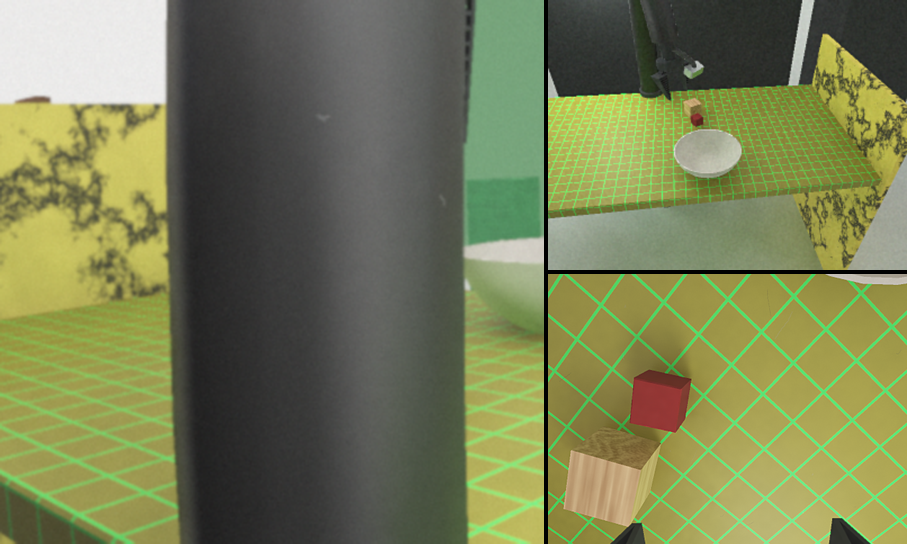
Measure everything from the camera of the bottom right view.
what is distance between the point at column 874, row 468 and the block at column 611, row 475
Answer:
193 millimeters
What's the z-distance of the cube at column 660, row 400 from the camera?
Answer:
216 millimeters
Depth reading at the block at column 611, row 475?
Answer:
219 millimeters
